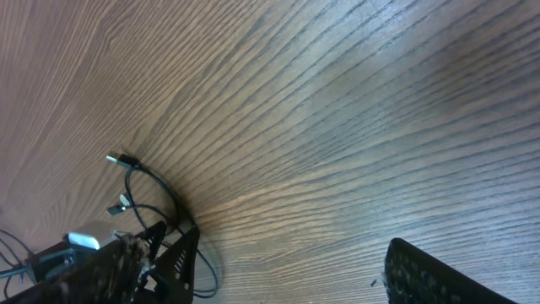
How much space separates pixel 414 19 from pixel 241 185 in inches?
7.67

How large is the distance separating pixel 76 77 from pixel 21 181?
34.9cm

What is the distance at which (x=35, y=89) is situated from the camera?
37.2 cm

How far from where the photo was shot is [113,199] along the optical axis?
395mm

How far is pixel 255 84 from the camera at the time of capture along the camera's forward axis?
0.731 ft

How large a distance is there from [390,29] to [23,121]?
20.62 inches

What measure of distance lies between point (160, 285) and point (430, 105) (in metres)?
0.27

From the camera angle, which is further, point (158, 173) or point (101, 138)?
point (101, 138)

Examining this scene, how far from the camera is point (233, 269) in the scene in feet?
1.10

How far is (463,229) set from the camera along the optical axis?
0.640 ft

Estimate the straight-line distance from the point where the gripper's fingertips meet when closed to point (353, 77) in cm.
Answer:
13.9

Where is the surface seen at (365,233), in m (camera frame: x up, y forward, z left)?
(-0.070, 0.232, -0.083)

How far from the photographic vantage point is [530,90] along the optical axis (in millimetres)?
151

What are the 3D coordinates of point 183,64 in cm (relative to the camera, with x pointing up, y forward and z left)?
(7.8, 24.6, 7.6)

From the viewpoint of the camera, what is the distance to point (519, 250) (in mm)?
185

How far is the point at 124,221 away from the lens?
0.41 meters

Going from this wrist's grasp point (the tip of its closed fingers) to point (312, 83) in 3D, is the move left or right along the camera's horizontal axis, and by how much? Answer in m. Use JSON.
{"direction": "right", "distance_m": 0.033}

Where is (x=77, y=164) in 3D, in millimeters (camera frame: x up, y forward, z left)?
(-20, 401, 281)

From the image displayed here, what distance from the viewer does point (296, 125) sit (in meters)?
0.22

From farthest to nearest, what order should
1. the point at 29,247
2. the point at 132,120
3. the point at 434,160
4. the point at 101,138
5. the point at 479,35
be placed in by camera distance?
the point at 29,247 → the point at 101,138 → the point at 132,120 → the point at 434,160 → the point at 479,35

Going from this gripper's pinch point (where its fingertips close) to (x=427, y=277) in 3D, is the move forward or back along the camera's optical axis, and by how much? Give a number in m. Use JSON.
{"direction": "back", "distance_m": 0.022}

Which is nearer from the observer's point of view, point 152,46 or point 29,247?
point 152,46

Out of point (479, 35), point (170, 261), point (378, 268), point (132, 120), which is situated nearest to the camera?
point (479, 35)

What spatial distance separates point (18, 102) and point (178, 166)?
30.7 cm

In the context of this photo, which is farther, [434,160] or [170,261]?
[170,261]

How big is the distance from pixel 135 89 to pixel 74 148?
17.9 centimetres

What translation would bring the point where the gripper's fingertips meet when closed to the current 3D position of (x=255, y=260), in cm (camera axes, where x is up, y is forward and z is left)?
(-8.9, 21.4, 1.4)
